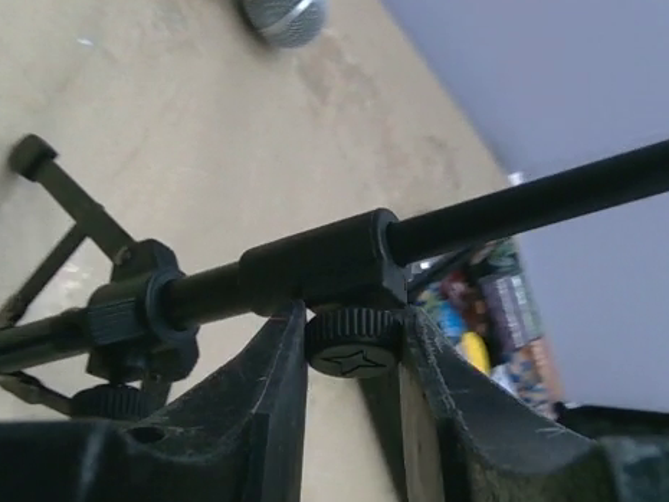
1. What's the camera's distance to the point at (x=177, y=0)? (Unit: inches) Roughly is fine.
14 inches.
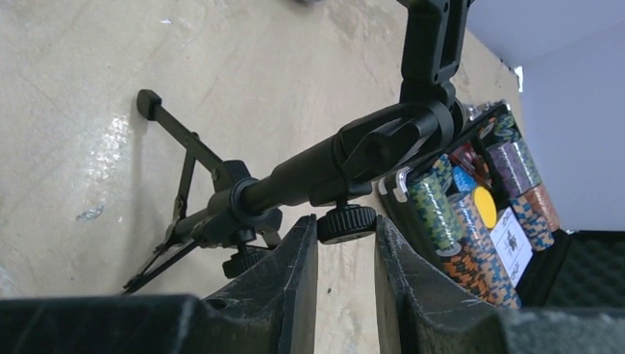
2. What's the camera's distance to the point at (x=59, y=135)? (Unit: inches) Roughly is fine.
10 inches.
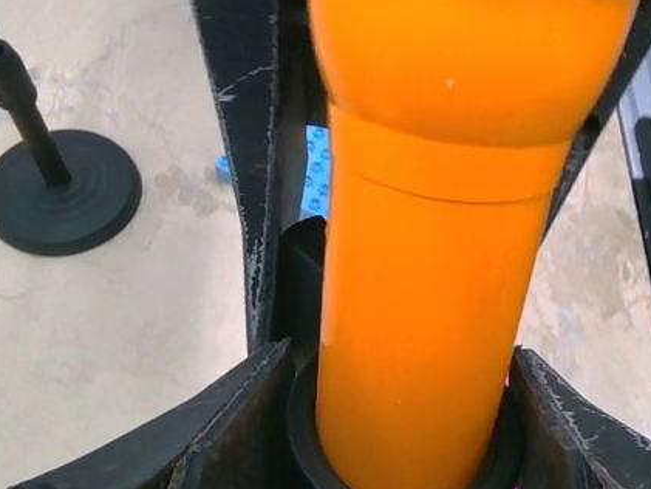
3. What's the camera's distance to the point at (x=211, y=160)? (Unit: inches) Roughly is fine.
23 inches.
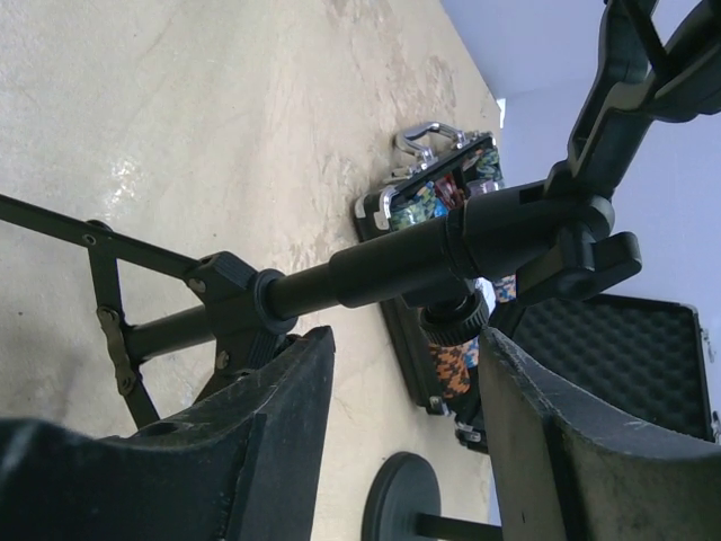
4. What's the camera's distance to the point at (x=47, y=290)? (Unit: inches) Roughly is fine.
8 inches.
